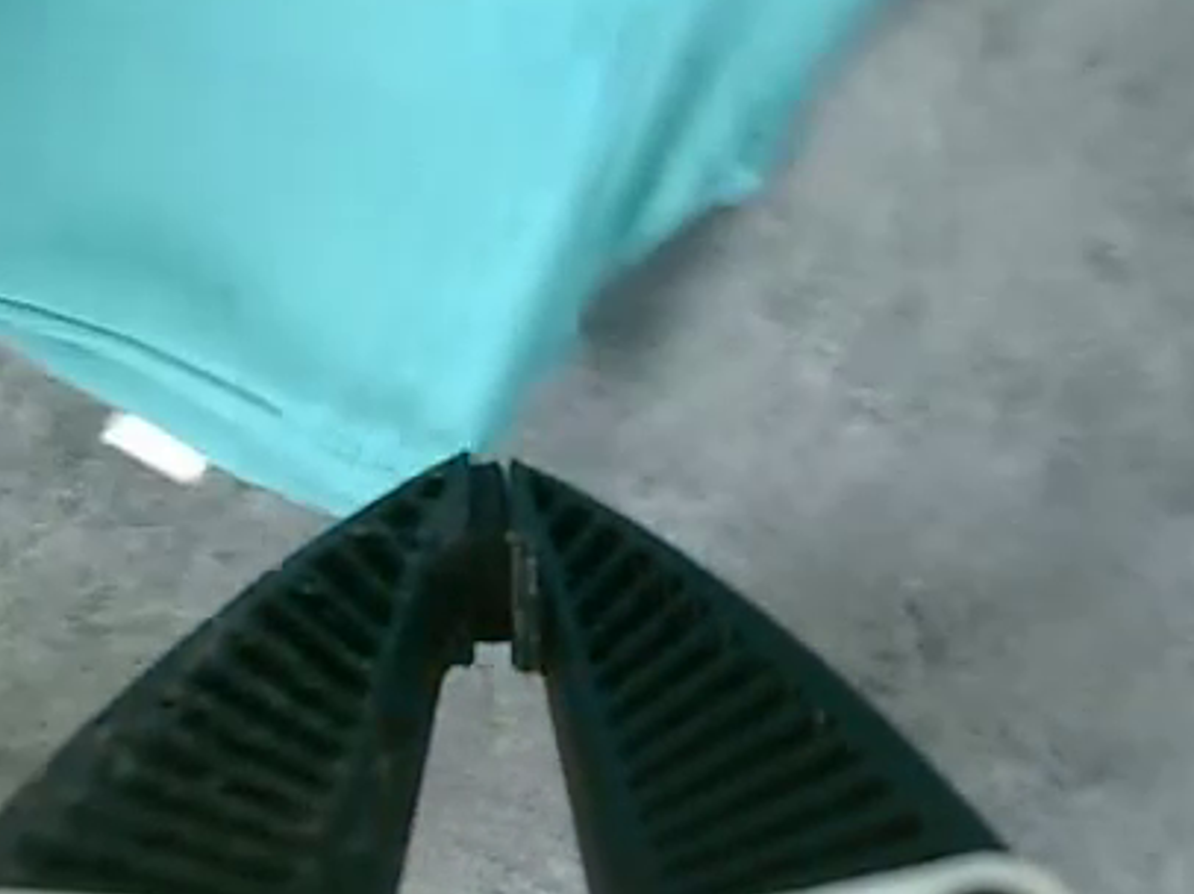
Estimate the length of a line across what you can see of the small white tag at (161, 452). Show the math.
Physical size ≈ 1.8 cm
Opposite edges: (106, 421), (201, 475)
Apparent size = sqrt((201 - 106)^2 + (475 - 421)^2) = 109 px
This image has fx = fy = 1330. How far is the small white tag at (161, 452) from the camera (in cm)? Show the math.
Distance from the camera = focal length * physical size / apparent size = 1330 * 1.8 / 109 = 22.0 cm
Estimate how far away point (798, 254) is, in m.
0.20
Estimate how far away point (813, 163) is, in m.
0.20
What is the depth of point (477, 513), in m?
0.12
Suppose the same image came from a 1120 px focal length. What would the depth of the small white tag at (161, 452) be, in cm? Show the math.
Distance from the camera = focal length * physical size / apparent size = 1120 * 1.8 / 109 = 18.5 cm
